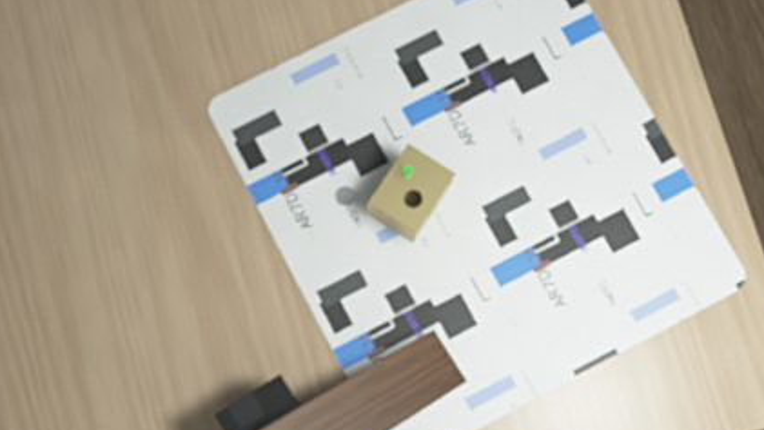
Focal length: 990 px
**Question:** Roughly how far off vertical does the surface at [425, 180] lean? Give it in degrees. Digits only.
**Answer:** 89

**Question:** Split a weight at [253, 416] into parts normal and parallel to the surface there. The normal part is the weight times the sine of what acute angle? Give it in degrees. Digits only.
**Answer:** 90

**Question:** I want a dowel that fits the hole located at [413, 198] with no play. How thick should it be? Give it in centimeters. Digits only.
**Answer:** 1.9

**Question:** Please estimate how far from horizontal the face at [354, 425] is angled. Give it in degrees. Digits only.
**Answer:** 26

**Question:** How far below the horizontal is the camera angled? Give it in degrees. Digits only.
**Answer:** 76

